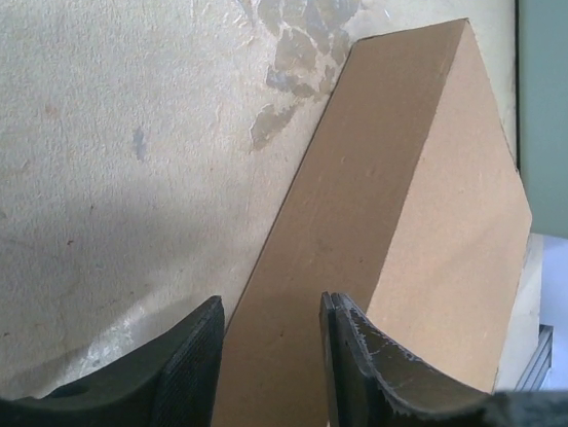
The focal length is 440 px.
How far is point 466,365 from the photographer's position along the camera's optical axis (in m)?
0.247

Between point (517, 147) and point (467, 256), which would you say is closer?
point (467, 256)

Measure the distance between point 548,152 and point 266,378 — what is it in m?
0.441

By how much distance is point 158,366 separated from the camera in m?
0.087

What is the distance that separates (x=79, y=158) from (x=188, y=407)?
0.275 ft

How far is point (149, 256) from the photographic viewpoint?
0.512 feet

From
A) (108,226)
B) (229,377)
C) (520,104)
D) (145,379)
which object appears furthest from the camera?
(520,104)

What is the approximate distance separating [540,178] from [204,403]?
1.607 ft

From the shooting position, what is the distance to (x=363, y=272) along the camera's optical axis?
166mm

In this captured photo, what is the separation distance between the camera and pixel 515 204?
0.950ft

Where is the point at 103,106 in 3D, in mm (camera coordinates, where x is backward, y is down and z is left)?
(-141, -33, 57)

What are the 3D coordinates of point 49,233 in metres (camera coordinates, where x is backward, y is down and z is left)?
(-0.132, 0.006, 0.069)

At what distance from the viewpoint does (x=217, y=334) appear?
12.8 cm

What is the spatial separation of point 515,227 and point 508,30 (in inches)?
10.13

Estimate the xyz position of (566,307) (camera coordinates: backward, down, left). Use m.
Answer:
(-0.693, 0.153, -0.462)

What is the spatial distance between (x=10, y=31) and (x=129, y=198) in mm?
56

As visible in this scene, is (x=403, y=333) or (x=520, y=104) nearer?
(x=403, y=333)

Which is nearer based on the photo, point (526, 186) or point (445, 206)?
point (445, 206)

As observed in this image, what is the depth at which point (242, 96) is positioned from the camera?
0.184 m

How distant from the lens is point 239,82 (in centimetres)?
18.2

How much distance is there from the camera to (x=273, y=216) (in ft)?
0.661

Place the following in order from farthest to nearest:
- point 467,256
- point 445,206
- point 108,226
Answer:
point 467,256 > point 445,206 > point 108,226

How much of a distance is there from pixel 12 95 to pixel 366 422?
0.397 feet
